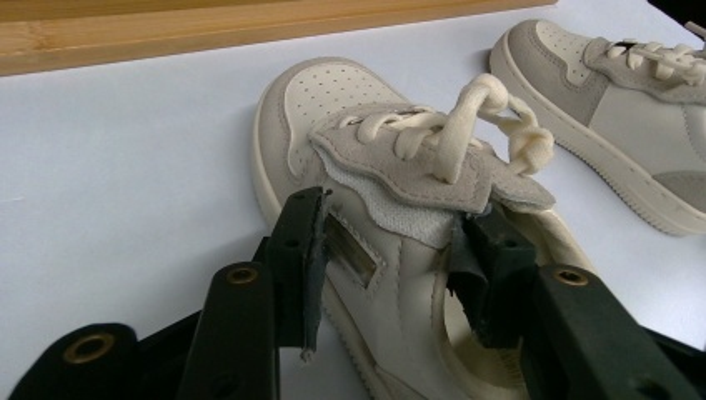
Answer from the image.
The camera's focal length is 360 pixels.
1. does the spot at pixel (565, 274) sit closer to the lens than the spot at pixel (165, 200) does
yes
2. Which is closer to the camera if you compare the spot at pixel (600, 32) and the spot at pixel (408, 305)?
the spot at pixel (408, 305)
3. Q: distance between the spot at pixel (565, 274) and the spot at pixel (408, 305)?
3.0 cm
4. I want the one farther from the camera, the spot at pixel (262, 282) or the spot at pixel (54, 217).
the spot at pixel (54, 217)
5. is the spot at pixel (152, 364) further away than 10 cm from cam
no
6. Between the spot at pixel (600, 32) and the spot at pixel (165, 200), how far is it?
38.9 cm
